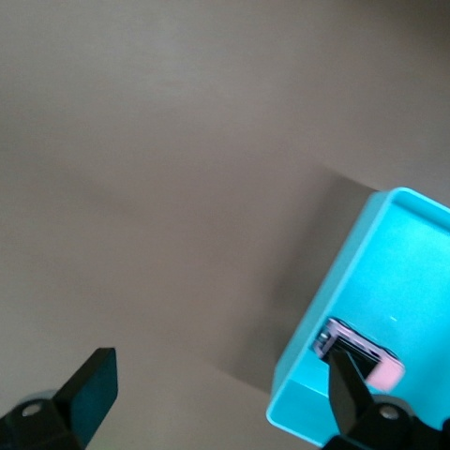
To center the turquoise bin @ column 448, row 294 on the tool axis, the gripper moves 289 millimetres right and 73 millimetres down.
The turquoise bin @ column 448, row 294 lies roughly 442 millimetres from the fingertips.
